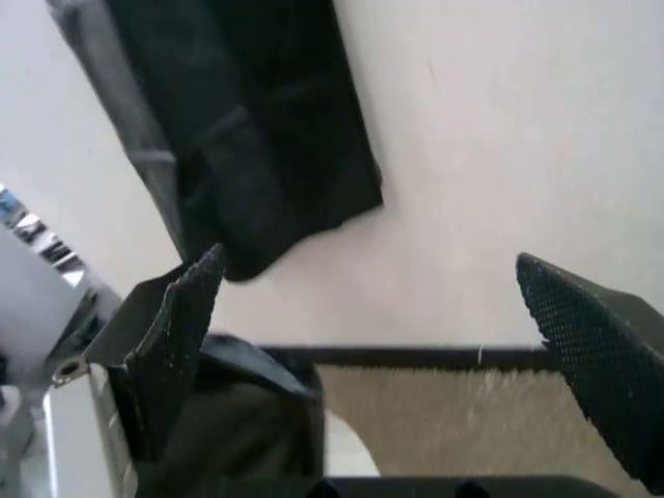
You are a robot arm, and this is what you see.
[request] Say which is more distant from the camera: the spot at (569, 247) or the spot at (51, 317).
[reply] The spot at (51, 317).
[request] How far away does the spot at (190, 134) sit from the point where this was shot?
[reply] 32.2 cm.
[request] Find the distance between the spot at (454, 60) and the spot at (190, 134).
[reply] 25.2 cm.
[request] Depth estimate for the spot at (393, 117), please.
[reply] 34.9 cm.
